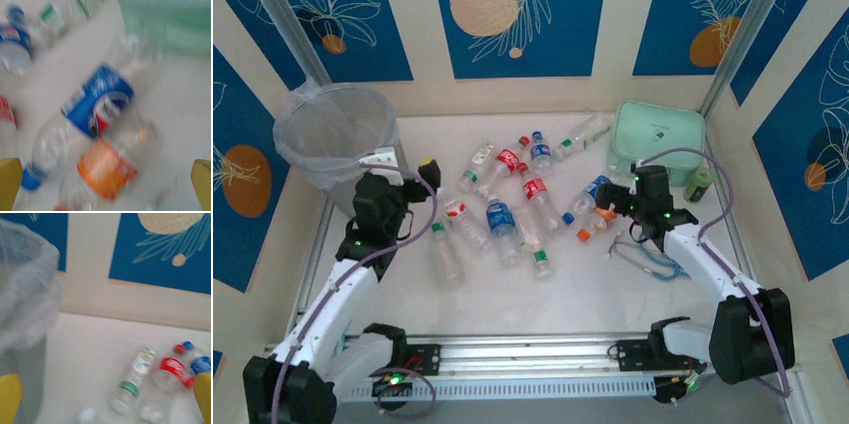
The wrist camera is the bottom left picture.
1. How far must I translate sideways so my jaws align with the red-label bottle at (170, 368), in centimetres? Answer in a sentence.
The lateral shift required before the jaws line up with the red-label bottle at (170, 368) is 14.0 centimetres to the right.
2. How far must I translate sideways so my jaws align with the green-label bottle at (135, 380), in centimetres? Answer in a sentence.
The lateral shift required before the jaws line up with the green-label bottle at (135, 380) is 5.9 centimetres to the right.
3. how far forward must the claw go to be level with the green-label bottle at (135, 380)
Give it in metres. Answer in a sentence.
Along the tool axis, the green-label bottle at (135, 380) sits beyond the tool tip by 0.192 metres.
